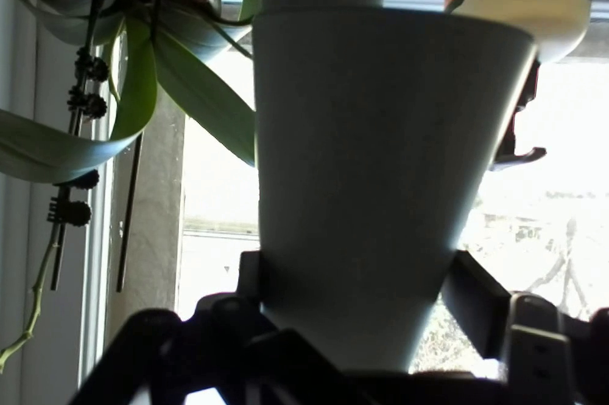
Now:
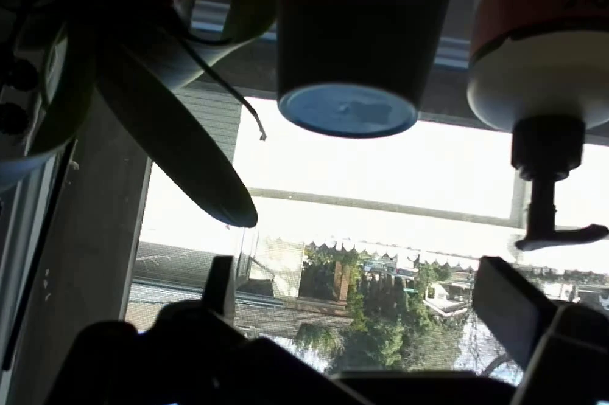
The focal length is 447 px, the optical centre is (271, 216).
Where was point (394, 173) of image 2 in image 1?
hidden
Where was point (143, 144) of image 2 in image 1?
[189, 112]
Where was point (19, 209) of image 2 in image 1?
hidden
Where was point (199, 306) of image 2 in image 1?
on the gripper
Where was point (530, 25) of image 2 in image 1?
out of view
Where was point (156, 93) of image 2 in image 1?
[198, 71]
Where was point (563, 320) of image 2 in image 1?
on the gripper
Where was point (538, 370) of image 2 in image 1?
on the gripper
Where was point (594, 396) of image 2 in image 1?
on the gripper
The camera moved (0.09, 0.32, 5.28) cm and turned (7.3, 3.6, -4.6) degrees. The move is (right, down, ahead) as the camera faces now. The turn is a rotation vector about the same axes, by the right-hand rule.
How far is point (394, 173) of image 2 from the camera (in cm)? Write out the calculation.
Match in image 1: hidden, so can't triangulate
Depth by eye ≈ 47.5 cm
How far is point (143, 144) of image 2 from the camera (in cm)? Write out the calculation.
Match in image 1: (189, 112)
Lens distortion: small
With the camera's turn undone = (189, 112) rotated by (-7.3, -3.6, 4.6) degrees = (168, 162)
Disparity in x = 168 - 143 = 25 px
Pixels from centre = 168 - 271 = -103 px
Depth = (focal length × move right - pixels from centre × move ahead) / disparity = (447 × 0.09 - (-103) × 5.28) / 25 = (40.23 - (-543.84)) / 25 = 584.07 / 25 = 23.4 cm
